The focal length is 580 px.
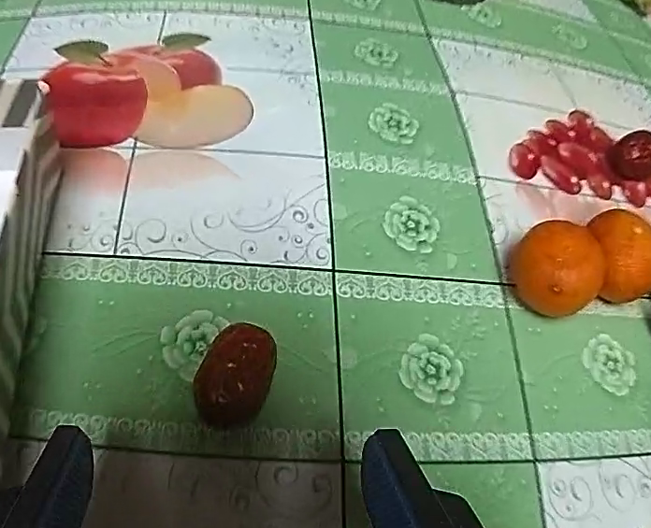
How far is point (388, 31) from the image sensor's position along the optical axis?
26.3 centimetres

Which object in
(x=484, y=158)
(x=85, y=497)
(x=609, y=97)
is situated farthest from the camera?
(x=609, y=97)

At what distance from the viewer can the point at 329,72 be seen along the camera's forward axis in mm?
235

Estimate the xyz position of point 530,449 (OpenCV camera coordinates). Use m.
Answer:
(0.062, 0.053, 0.157)

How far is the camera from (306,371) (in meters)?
0.16

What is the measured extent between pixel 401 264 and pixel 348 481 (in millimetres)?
73

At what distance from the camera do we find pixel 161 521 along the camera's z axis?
0.13 m

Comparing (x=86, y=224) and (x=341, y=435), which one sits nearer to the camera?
(x=341, y=435)

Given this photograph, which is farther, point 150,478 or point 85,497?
point 150,478

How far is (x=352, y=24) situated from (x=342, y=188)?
109 mm

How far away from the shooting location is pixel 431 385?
0.16m

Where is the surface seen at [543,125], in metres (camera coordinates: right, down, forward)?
(0.100, -0.062, 0.243)

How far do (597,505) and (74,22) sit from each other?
284mm

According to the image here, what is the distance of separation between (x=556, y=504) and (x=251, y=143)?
0.513ft

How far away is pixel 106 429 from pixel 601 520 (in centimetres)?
14.6

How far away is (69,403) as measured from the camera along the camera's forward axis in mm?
140

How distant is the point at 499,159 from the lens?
0.22 metres

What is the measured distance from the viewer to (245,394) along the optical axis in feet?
0.46

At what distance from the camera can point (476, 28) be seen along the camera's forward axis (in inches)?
11.11

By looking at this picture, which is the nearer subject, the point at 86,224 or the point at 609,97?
the point at 86,224

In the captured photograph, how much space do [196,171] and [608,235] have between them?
14.3 centimetres

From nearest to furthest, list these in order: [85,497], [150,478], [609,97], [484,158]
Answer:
[85,497] → [150,478] → [484,158] → [609,97]

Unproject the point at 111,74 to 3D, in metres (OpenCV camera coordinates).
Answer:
(-0.085, -0.080, 0.216)
